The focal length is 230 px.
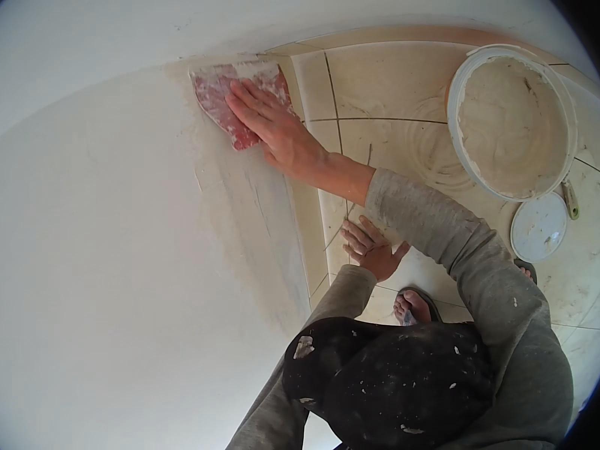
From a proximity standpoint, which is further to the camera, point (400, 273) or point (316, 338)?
point (400, 273)

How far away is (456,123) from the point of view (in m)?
0.169

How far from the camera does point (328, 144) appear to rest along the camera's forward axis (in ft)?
1.418

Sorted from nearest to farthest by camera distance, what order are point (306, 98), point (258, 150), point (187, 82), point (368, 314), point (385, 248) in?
point (187, 82), point (258, 150), point (306, 98), point (385, 248), point (368, 314)

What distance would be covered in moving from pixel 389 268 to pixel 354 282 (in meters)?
0.100

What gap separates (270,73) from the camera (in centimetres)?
31.3

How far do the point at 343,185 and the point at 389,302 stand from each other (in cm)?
41.1

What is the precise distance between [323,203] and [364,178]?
9.51 inches

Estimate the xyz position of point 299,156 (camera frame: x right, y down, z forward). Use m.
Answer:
(0.000, -0.088, 0.290)

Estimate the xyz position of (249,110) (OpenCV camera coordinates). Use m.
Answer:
(-0.062, -0.148, 0.266)

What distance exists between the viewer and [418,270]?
0.475 m

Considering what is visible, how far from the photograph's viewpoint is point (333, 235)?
55.2cm

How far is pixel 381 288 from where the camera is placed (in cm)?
55.9

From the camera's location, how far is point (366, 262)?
18.72 inches

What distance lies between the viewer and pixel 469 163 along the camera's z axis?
0.591ft

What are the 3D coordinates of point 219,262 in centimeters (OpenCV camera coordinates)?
(-11.5, 5.4, 31.4)

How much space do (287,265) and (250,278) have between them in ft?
0.350

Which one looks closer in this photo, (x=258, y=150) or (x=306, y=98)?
(x=258, y=150)

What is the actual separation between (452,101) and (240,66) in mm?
276

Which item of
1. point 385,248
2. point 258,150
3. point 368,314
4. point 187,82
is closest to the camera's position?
point 187,82

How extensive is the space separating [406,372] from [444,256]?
0.177 meters

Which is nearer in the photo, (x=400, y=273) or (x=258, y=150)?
(x=258, y=150)

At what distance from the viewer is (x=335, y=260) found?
23.25 inches
